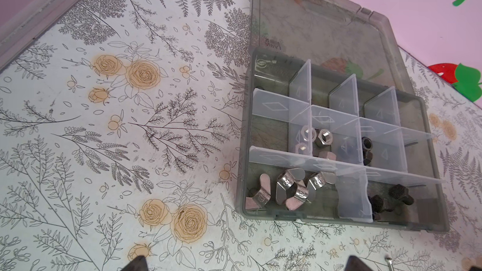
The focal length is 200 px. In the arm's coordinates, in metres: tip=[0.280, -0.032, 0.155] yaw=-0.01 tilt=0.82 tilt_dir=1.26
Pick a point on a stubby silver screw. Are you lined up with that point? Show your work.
Stubby silver screw: at (388, 258)
Going straight down, the gripper lands at: (210, 237)
Error right in the image ≈ 0.253 m
Error up in the image ≈ -0.032 m
Image right, in the arm's axes = (cos(yaw), sin(yaw)) = (cos(-0.01), sin(-0.01)) = (1.000, -0.010)
Image up, in the arm's axes = (-sin(yaw), cos(yaw)) = (0.010, 1.000)
Move = error right × image right + error up × image up = 0.253 × (1.000, -0.010) + (-0.032) × (0.010, 1.000) = (0.253, -0.035) m
New position = tip + move = (0.280, -0.032) + (0.253, -0.035) = (0.533, -0.067) m
Distance to move = √(0.253² + (-0.035)²) = 0.255 m
Lined up (within 0.02 m)? 0.255 ≥ 0.02, so no
